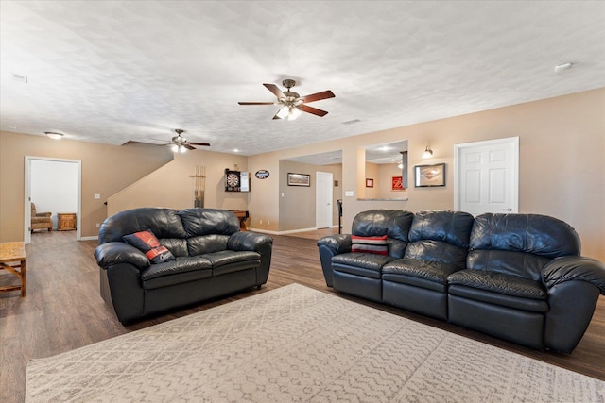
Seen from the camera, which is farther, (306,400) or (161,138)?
(161,138)

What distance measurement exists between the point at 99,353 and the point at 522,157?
233 inches

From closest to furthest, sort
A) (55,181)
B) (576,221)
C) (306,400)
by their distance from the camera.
(306,400), (576,221), (55,181)

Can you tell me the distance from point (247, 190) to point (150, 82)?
6.28m

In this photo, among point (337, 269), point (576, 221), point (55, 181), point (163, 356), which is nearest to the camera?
point (163, 356)

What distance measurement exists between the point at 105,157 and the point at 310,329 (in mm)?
8068

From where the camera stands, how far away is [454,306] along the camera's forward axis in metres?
2.50

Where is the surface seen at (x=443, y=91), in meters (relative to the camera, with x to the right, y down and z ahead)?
(2.03, -1.59, 3.96)

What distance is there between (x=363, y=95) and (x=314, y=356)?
3547 mm

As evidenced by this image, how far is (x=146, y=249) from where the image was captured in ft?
9.69

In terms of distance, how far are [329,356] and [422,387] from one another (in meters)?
0.63

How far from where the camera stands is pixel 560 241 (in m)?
2.49

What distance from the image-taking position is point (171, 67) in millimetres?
3246

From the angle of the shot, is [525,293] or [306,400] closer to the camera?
[306,400]

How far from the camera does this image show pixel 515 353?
2082mm

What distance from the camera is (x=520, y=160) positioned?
4.48m

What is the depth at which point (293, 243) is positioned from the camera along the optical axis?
7043 millimetres

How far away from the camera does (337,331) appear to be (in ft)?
7.91

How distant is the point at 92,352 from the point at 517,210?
5.75 metres

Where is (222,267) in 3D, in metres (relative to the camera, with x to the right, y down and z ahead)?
(-0.90, 0.75, 3.12)

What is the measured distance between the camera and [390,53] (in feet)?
9.62

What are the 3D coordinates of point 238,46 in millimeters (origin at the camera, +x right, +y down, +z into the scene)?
(-645, -1567, 2793)
